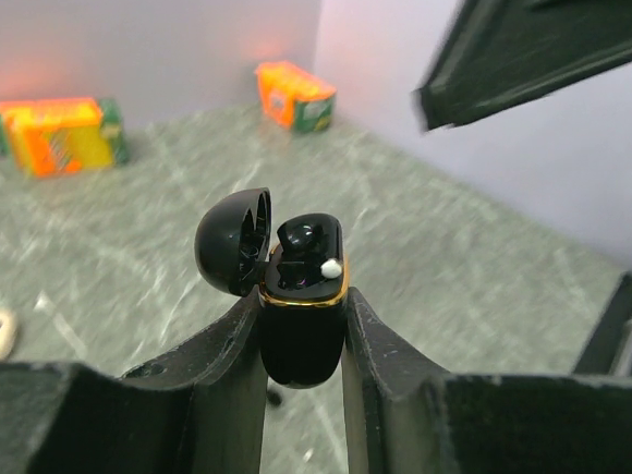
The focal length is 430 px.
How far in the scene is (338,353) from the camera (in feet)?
0.379

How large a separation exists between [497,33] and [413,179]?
1.992 ft

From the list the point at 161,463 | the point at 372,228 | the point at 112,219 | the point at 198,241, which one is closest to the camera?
the point at 161,463

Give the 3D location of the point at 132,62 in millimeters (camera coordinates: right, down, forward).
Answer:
(-280, -266, 657)

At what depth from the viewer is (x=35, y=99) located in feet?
1.940

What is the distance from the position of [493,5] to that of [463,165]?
67.9 centimetres

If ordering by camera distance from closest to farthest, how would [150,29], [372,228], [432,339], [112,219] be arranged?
[432,339] → [112,219] → [372,228] → [150,29]

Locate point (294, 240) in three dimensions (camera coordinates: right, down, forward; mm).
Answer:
(-6, 1, 121)

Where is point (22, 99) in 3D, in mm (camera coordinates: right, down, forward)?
(-395, -185, 581)

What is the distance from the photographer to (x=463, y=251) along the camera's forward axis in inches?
22.71

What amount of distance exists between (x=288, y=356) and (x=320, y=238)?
3.4 cm

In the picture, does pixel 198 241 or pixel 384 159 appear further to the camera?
pixel 384 159

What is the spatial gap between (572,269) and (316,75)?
62.6 cm

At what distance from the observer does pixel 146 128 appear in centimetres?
71.9

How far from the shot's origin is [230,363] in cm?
8.2

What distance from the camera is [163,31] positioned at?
2.181 ft

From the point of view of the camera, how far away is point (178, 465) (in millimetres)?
60

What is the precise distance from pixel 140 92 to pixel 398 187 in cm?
44.3

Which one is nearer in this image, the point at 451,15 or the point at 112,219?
the point at 112,219

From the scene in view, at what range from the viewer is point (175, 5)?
0.655 metres

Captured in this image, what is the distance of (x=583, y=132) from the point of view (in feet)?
1.980

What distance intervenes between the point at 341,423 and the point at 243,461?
0.292 m

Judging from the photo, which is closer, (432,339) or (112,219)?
(432,339)
